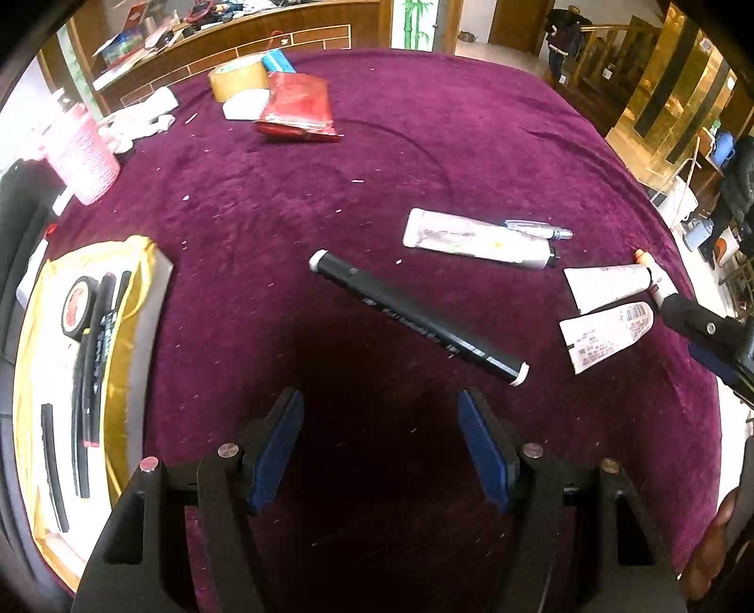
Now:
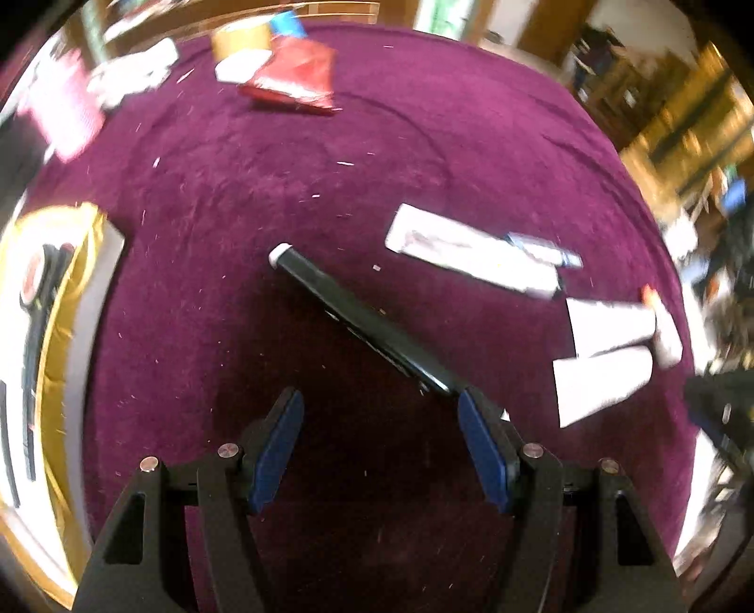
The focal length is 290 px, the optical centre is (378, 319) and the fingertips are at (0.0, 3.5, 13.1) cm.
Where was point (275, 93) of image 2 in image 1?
[286, 126]
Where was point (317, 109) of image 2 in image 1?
[324, 137]
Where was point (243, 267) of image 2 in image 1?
[287, 274]
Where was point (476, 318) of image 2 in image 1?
[487, 293]
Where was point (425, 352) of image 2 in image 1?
[449, 322]
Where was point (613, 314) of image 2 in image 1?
[609, 275]
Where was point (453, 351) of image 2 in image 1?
[473, 321]
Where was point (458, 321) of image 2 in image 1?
[473, 297]
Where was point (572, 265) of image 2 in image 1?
[563, 236]
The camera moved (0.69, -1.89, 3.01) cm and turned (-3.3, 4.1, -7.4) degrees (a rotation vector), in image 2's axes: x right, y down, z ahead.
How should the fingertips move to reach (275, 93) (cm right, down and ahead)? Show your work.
Same point in image 1: (286, 126)
Lens distortion: too large to triangulate
Depth: about 16.9 cm
Right of the camera: about -8.2 cm
Down from the camera: about -18.1 cm
Offset = (right, down, depth) - fingertips = (-8.2, -18.1, 16.9) - (0.0, 3.5, 13.1) = (-8.2, -21.6, 3.8) cm
Between the fingers? no
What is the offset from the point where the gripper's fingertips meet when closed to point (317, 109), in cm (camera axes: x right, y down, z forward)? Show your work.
Same point in image 1: (324, 137)
Lens distortion: too large to triangulate
Depth: about 19.1 cm
Right of the camera: about -5.1 cm
Down from the camera: about -17.4 cm
Offset = (right, down, depth) - fingertips = (-5.1, -17.4, 19.1) - (0.0, 3.5, 13.1) = (-5.1, -20.9, 6.0) cm
Between the fingers? no
